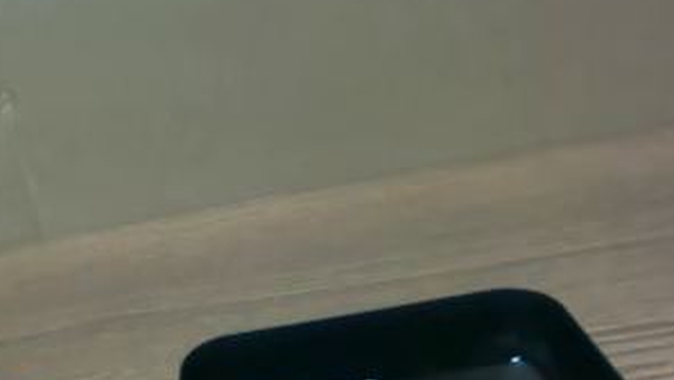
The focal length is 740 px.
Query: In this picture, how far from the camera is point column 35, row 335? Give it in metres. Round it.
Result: 0.47 metres from the camera.
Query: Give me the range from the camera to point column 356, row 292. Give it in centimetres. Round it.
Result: It's 48 centimetres away.
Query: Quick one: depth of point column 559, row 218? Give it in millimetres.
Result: Roughly 544 millimetres from the viewpoint.
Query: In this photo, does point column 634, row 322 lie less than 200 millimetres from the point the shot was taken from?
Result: no
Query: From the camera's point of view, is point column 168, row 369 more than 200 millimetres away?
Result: yes
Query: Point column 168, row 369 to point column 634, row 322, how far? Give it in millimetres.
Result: I get 257 millimetres.
